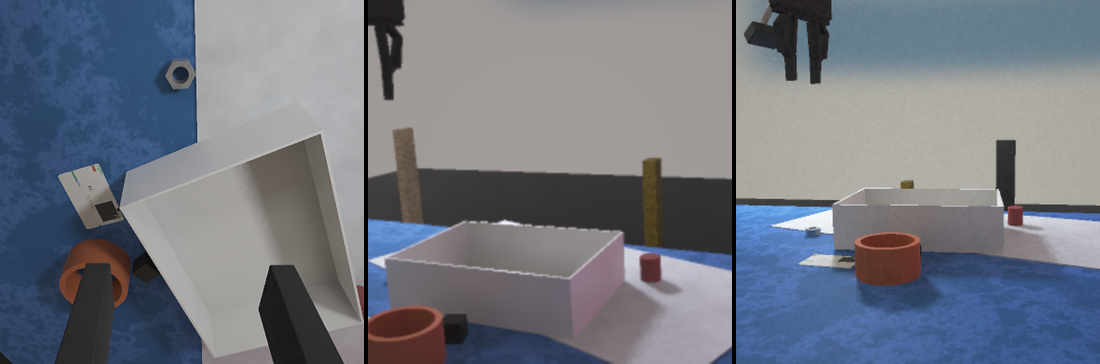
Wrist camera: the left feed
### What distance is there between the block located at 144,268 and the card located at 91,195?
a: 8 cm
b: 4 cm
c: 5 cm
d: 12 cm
d

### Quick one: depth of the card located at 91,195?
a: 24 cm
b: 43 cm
b

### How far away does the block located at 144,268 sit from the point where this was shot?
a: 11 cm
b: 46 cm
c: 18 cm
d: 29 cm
b

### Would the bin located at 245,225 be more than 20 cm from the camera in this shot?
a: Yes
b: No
a

